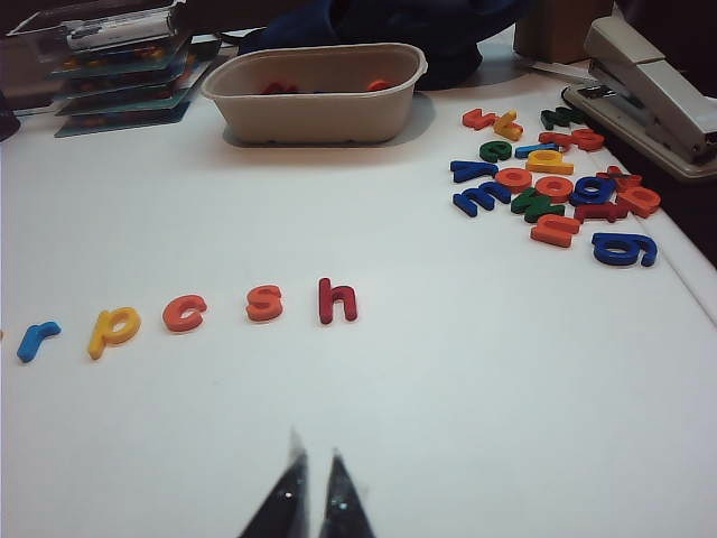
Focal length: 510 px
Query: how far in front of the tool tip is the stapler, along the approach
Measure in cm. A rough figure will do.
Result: Approx. 31 cm
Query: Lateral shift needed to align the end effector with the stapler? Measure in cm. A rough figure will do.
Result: Right 20 cm
